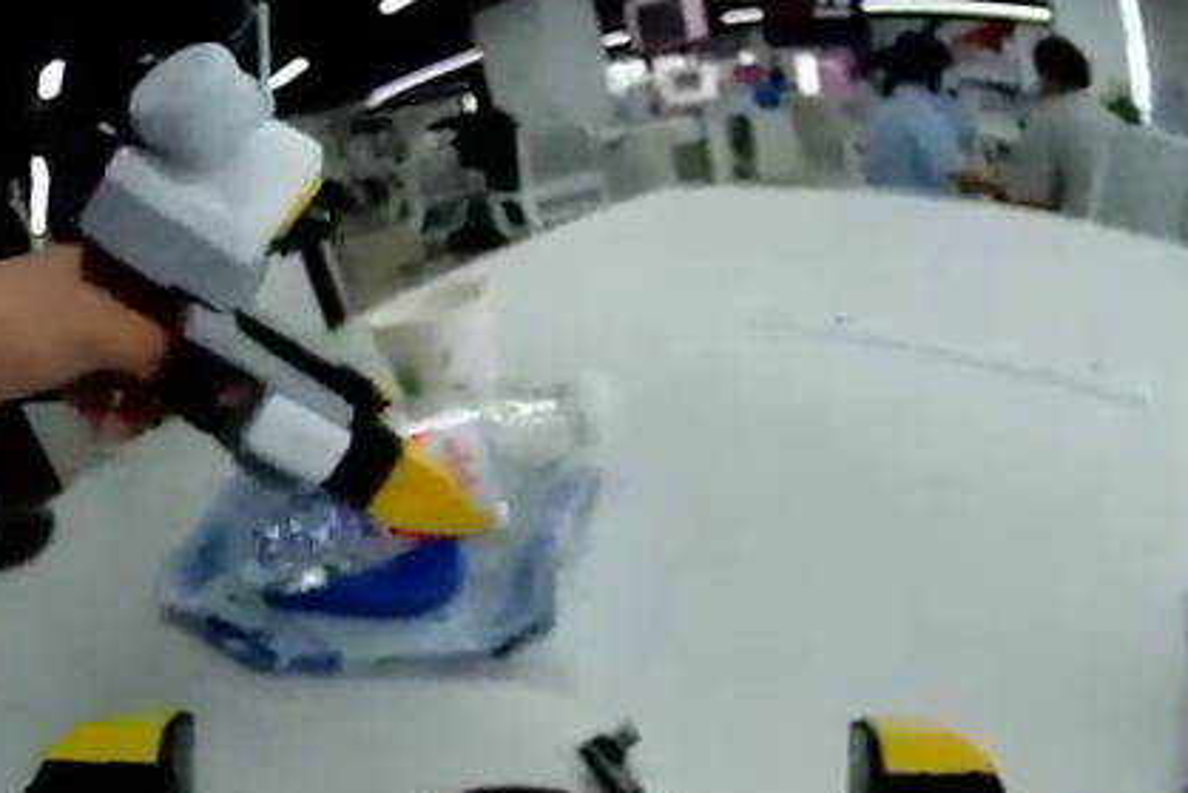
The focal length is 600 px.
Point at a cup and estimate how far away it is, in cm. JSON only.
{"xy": [436, 336], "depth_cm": 30.8}
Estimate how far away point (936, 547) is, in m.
0.192
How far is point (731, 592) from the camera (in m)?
0.207
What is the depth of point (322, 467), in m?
0.190
